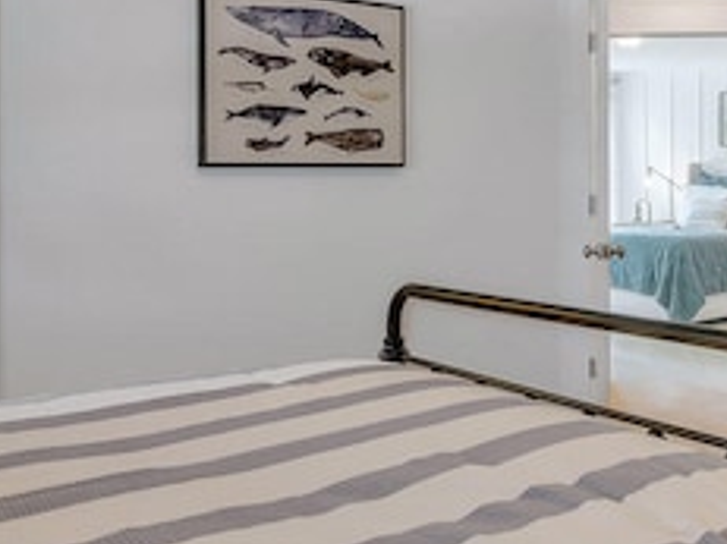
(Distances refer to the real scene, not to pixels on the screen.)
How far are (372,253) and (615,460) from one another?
8.09 feet

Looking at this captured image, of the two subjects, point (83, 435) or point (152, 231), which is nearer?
point (83, 435)

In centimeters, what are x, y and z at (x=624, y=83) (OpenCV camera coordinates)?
(242, -175, 866)

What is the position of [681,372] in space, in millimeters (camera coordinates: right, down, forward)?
(1923, 616, 5644)

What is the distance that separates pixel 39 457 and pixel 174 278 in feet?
6.12

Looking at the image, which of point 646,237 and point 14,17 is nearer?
point 14,17

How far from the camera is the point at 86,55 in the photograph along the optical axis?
10.9 ft

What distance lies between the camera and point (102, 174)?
3.35 m

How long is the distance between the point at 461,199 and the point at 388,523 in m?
2.82

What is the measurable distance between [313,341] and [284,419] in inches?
76.0

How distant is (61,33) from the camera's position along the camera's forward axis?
3267 millimetres

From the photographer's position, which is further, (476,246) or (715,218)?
(715,218)

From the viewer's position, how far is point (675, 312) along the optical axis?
6332mm

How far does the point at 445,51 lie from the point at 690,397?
2.35 metres

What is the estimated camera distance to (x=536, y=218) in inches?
161

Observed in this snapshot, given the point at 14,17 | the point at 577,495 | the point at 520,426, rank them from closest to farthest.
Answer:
the point at 577,495, the point at 520,426, the point at 14,17

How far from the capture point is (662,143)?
8.50m

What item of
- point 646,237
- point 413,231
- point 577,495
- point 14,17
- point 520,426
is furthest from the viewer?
point 646,237

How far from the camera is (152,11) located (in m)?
3.39

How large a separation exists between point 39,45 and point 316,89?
908mm

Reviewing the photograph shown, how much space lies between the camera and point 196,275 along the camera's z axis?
349cm

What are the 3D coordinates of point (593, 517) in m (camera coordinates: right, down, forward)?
(0.28, 0.30, 1.17)

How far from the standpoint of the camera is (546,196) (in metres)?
4.11
